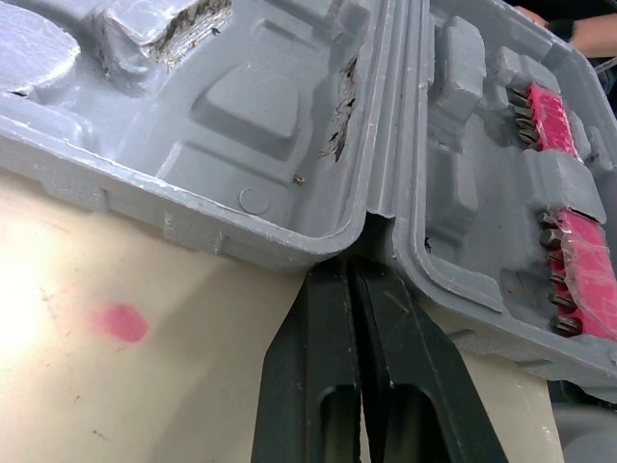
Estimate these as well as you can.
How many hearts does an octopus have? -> An octopus has three hearts.
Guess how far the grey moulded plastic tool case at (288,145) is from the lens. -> Estimated at 10.6 cm.
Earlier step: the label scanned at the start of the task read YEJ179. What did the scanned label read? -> The scanned label read YEJ179.
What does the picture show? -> An open grey moulded case with metal bits in pink holders lies on a pale surface, with black gripper fingers at its near edge.
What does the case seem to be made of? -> Grey moulded plastic
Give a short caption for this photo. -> A black gripper at the edge of an open grey tool case.
